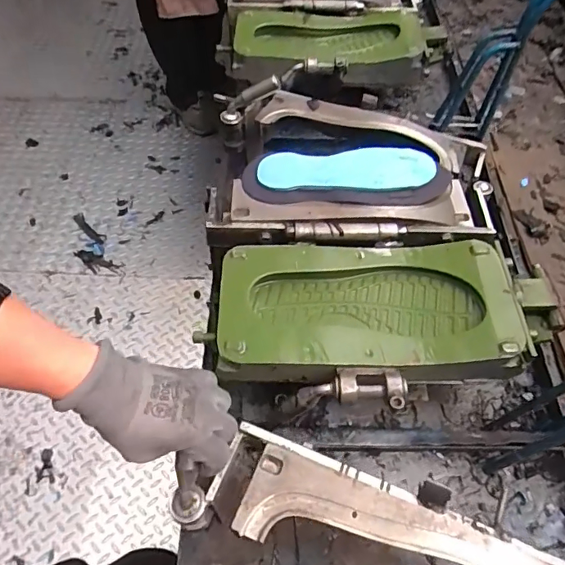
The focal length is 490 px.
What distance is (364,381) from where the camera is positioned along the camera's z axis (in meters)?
0.533

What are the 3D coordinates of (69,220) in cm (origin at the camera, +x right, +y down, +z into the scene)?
(-78.1, -22.6, 178.2)

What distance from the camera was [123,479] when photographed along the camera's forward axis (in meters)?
1.262

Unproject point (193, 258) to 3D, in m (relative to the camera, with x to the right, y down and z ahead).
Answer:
(-0.304, -0.083, 1.664)

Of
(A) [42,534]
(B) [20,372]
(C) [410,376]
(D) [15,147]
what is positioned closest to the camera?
(B) [20,372]

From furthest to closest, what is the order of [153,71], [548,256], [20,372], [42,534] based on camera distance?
[153,71], [42,534], [548,256], [20,372]

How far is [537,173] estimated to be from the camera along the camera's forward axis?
1.017 meters

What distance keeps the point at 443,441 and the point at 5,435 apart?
120.6 cm

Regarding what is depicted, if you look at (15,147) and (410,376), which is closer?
(410,376)

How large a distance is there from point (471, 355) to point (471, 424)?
183 millimetres

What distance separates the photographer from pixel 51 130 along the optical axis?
80.25 inches

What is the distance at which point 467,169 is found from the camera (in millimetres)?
782

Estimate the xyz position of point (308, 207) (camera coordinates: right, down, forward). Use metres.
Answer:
(0.036, -0.105, 0.681)

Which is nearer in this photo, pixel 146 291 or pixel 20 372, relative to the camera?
pixel 20 372

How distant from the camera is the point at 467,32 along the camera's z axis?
1462 mm

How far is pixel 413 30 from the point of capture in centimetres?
93.1

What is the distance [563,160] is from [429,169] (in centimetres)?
54.4

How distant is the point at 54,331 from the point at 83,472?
1039 mm

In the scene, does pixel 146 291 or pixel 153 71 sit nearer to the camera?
pixel 146 291

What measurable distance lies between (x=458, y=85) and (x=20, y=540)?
140.2 centimetres

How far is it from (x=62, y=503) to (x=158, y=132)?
146.4cm

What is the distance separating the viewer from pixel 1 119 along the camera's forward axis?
81.56 inches

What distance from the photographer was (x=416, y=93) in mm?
1126
